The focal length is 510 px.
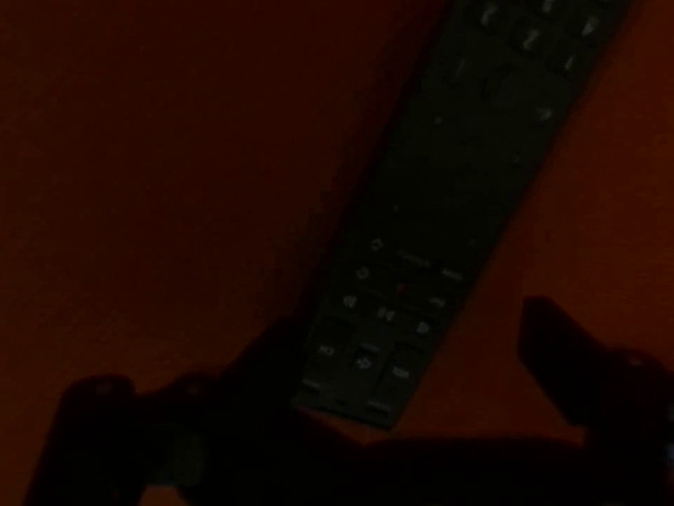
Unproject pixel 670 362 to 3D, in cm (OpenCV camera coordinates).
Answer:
(13.1, 4.3, 20.9)

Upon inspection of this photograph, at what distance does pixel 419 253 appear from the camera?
0.152m

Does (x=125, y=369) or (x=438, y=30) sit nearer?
(x=438, y=30)

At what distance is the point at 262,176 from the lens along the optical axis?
6.06 inches

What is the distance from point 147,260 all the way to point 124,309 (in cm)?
1.8

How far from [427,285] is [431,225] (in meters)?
0.018

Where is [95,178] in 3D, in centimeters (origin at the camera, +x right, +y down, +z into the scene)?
(-7.0, -2.1, 14.6)

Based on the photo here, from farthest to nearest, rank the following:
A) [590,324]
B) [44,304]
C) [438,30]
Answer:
[590,324]
[44,304]
[438,30]

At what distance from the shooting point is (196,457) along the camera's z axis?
0.115 m

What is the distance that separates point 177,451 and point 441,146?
0.102 meters

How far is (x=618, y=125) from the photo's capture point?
182mm

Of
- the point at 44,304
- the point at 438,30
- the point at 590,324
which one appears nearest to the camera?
the point at 438,30

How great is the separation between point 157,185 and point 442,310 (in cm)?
9.3

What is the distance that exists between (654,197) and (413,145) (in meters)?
0.106

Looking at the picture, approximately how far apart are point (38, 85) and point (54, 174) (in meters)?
0.024

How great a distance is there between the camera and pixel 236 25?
0.464 ft

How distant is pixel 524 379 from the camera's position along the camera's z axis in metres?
0.196

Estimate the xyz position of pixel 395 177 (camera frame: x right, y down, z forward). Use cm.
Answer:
(1.6, -2.1, 14.3)

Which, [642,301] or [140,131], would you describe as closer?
[140,131]

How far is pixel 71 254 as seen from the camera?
15.2 cm

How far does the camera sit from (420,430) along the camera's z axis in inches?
7.52

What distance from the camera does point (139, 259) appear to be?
0.513ft

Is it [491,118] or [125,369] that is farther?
[125,369]
